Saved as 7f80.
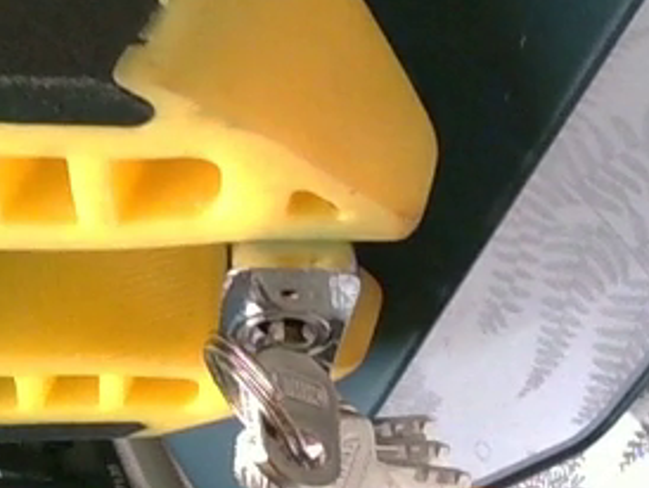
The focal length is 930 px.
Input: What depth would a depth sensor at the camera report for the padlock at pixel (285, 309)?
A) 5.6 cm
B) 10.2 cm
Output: B
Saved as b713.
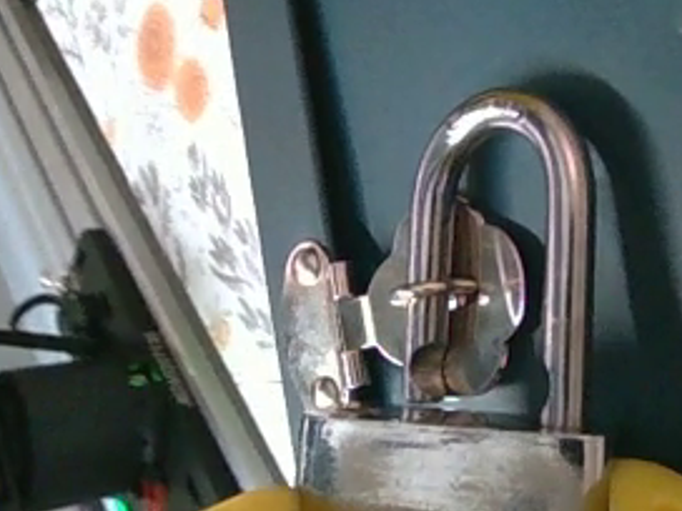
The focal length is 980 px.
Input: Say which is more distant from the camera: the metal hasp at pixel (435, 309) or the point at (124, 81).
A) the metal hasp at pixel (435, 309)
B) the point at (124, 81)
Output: B
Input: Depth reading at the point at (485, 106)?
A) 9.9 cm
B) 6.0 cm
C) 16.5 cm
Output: A
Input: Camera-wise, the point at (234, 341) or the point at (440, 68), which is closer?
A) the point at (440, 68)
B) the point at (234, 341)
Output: A
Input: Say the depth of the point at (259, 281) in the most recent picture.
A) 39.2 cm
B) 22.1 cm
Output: A
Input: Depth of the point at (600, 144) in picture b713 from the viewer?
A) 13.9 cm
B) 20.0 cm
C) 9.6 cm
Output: C
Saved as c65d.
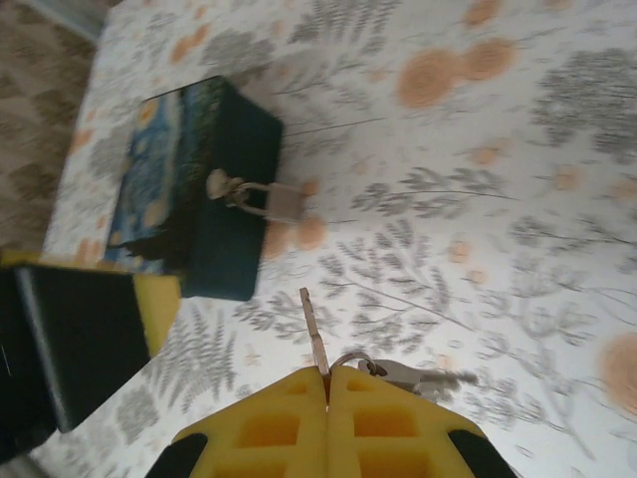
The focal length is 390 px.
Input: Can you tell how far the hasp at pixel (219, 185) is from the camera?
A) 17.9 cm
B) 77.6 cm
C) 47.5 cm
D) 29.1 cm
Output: D
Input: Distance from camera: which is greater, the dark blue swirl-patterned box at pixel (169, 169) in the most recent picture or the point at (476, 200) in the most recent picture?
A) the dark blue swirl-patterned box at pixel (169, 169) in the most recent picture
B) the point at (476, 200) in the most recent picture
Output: A
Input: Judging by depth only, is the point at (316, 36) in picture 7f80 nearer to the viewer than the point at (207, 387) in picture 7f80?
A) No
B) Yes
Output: B
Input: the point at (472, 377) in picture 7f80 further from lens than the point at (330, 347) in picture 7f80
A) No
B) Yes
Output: B
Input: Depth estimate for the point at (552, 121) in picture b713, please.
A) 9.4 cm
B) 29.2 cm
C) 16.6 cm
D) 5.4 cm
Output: A
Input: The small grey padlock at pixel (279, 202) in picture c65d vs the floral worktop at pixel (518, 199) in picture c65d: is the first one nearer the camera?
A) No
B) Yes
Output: A
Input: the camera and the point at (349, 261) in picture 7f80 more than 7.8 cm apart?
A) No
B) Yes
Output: B
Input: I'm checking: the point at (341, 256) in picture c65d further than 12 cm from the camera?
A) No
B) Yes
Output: B
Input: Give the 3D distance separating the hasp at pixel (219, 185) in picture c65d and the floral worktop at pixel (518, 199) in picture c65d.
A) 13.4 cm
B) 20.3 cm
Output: B
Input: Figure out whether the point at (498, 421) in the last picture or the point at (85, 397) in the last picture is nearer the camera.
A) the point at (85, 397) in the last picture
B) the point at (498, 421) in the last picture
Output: A
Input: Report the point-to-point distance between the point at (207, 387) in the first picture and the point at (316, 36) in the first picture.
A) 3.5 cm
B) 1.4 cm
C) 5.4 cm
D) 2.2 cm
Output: C
